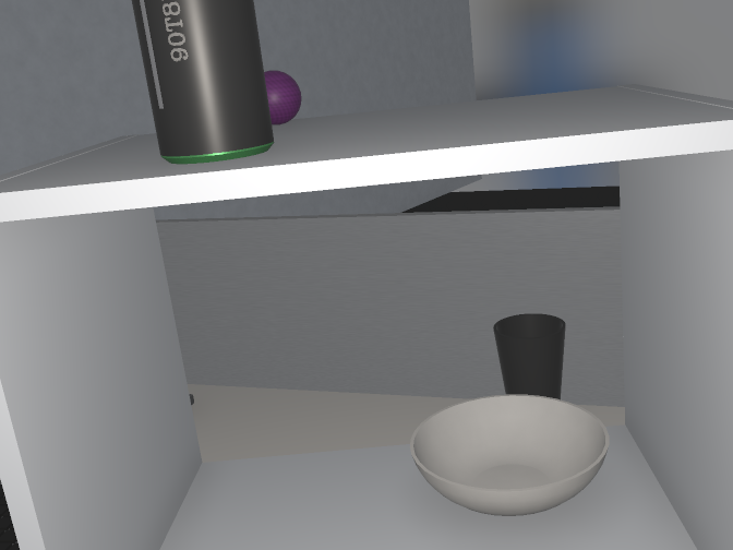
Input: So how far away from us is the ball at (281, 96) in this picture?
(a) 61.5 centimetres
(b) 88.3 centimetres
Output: (a)
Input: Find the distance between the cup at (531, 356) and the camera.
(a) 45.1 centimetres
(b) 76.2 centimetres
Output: (b)
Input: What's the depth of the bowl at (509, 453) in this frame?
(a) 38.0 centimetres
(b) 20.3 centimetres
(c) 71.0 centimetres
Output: (c)
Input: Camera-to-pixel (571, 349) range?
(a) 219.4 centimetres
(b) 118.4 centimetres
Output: (b)
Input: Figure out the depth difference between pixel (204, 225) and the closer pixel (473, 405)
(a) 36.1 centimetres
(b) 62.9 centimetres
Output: (b)
